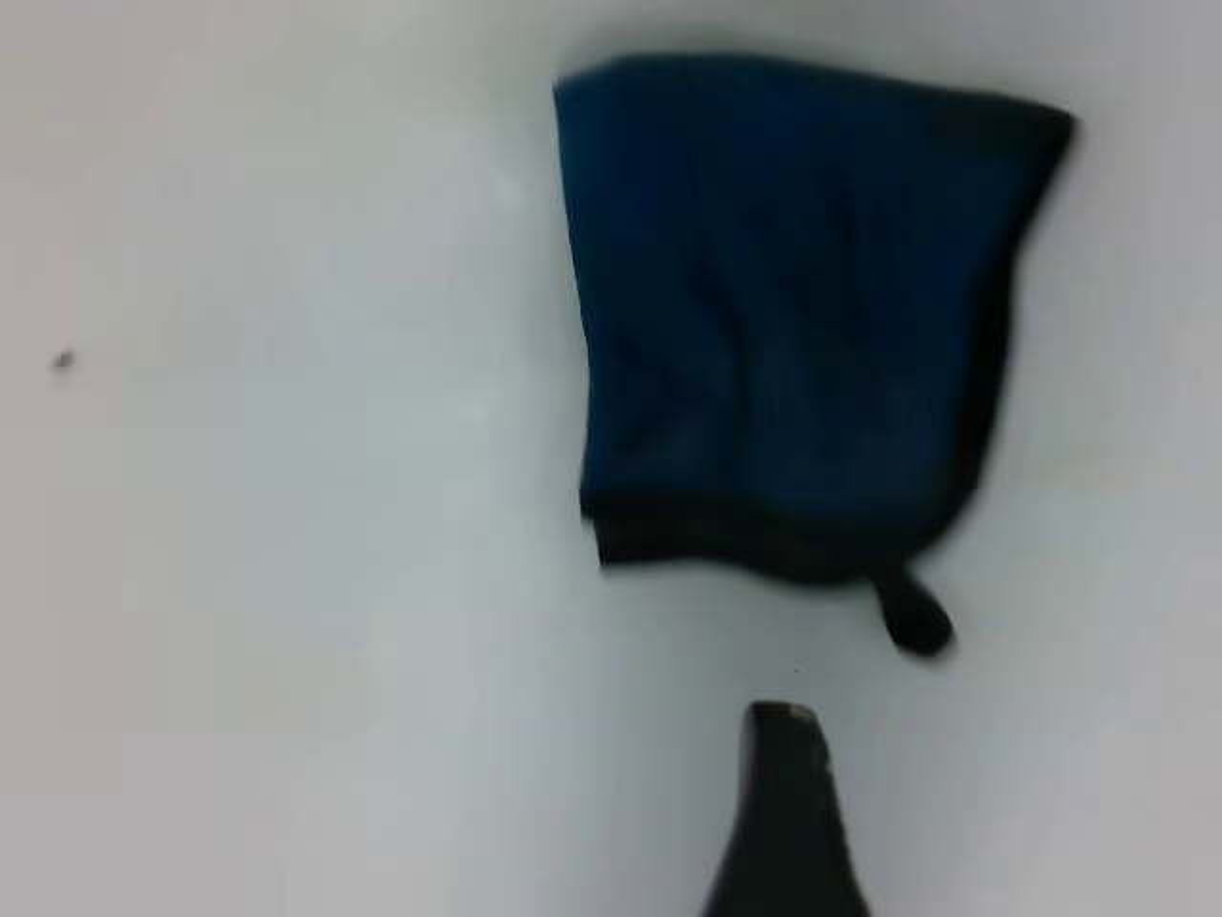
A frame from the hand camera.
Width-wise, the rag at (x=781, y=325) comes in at 0.11 metres.
